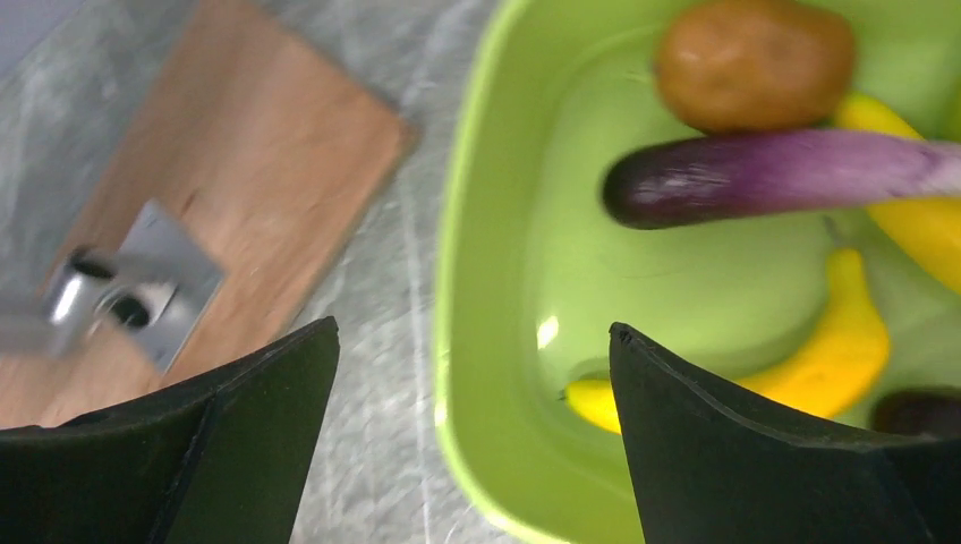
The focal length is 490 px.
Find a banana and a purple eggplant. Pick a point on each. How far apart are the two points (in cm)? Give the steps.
Banana: pixel (825, 376), depth ≈ 22.2 cm
Purple eggplant: pixel (736, 176), depth ≈ 22.3 cm
Offset across the image ≈ 10.0 cm
Depth offset = 22.3 - 22.2 = 0.1 cm
Straight-line distance = sqrt(offset across the image^2 + depth offset^2) = sqrt(10.0^2 + 0.1^2) = 10.0 cm
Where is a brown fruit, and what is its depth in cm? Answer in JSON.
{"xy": [755, 56], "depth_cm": 21.3}
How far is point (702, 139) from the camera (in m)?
0.234
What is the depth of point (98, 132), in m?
0.428
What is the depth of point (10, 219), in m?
0.462
